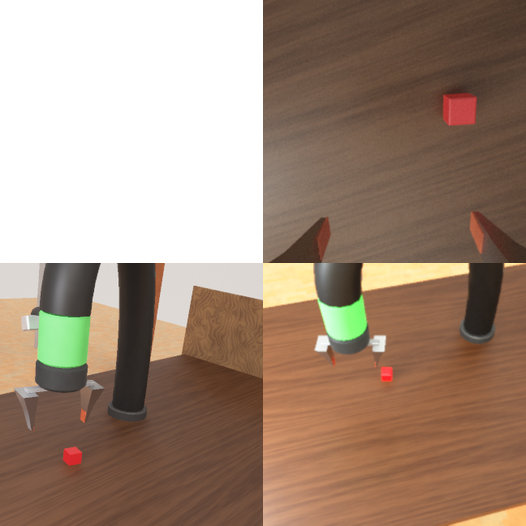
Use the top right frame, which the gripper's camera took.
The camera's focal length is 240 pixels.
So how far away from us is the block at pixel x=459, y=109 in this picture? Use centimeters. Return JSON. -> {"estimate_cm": 20.6}
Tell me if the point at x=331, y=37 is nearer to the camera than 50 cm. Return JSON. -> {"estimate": true}
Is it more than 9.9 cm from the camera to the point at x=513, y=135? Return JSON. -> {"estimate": true}
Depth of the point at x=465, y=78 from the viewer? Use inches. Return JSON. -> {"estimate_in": 8.7}
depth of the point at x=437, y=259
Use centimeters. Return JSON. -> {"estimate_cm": 28.4}
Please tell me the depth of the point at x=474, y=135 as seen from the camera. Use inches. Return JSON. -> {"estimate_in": 9.4}
